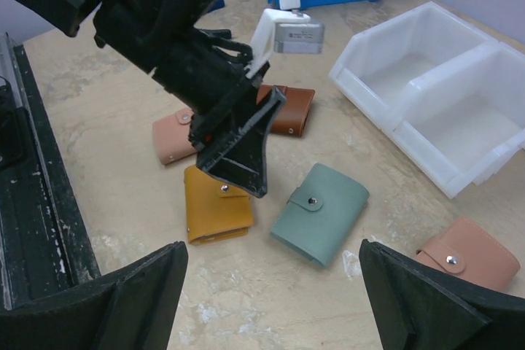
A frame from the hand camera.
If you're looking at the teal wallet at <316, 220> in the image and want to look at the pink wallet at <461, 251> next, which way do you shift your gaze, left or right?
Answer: right
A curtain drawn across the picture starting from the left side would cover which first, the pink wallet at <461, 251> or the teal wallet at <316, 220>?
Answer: the teal wallet
